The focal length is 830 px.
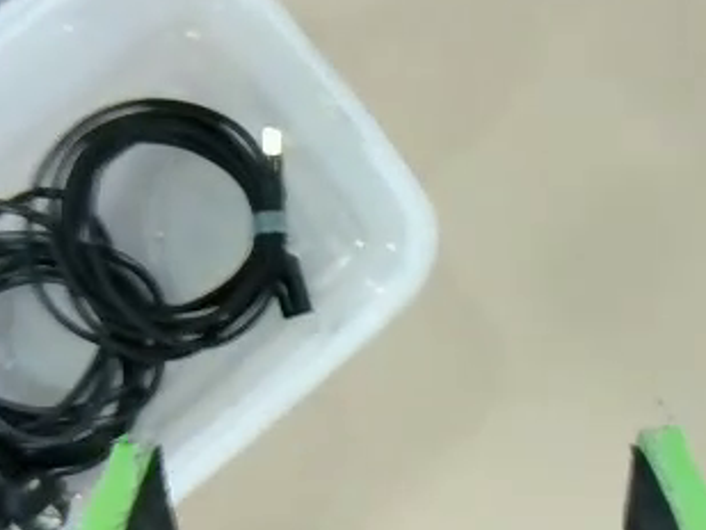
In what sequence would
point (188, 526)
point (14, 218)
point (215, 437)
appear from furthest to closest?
point (188, 526) → point (14, 218) → point (215, 437)

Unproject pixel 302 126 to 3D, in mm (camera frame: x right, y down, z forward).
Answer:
(-25, -68, 407)

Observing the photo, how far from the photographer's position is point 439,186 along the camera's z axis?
45.4cm

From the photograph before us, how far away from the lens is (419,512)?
1.489ft

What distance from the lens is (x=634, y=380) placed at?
45.8 centimetres

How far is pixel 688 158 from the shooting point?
0.458m

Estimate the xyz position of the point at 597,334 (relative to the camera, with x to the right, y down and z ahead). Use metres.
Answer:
(0.139, 0.040, 0.457)

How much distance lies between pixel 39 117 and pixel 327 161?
0.159 m

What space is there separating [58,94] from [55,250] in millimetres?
91

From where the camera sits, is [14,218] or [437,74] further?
[437,74]

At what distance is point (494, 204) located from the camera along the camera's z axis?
1.492 feet

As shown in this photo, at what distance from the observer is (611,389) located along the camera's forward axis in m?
0.458

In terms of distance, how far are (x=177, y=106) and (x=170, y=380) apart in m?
0.145

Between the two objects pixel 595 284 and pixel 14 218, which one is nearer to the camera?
pixel 14 218

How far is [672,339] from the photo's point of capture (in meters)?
0.459

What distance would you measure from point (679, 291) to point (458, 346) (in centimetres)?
13.6

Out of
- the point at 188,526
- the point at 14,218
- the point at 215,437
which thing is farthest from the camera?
the point at 188,526

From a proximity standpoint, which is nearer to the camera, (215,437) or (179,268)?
(215,437)

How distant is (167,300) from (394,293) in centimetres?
15.4

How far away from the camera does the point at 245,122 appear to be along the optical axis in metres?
0.438

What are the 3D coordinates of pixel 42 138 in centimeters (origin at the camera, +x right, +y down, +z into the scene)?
(-17.0, -6.8, 42.8)

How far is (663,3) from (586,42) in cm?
5.9

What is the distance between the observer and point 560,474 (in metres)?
0.457
